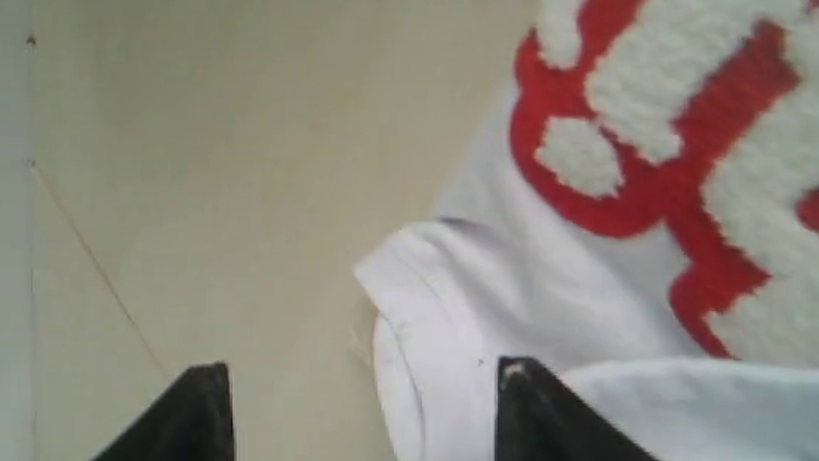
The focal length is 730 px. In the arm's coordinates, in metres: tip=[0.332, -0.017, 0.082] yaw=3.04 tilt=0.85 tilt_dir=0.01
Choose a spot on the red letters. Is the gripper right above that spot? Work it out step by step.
Red letters: pixel (680, 92)
Where the gripper would land: (614, 263)
Offset right in the image: about 0.013 m
Offset up in the image: about 0.045 m
Image right, in the arm's axes = (cos(yaw), sin(yaw)) = (cos(3.04), sin(3.04)) = (-0.995, 0.101)
Image up, in the arm's axes = (-sin(yaw), cos(yaw)) = (-0.101, -0.995)
Move = offset right * image right + offset up * image up = 0.013 * (-0.995, 0.101) + 0.045 * (-0.101, -0.995) = (-0.017, -0.043) m
Goal = tip + move = (0.332, -0.017) + (-0.017, -0.043) = (0.315, -0.060) m
Distance to move = sqrt((-0.017)^2 + (-0.043)^2) = 0.046 m
Lined up (within 0.02 m)? 0.046 >= 0.02, so no
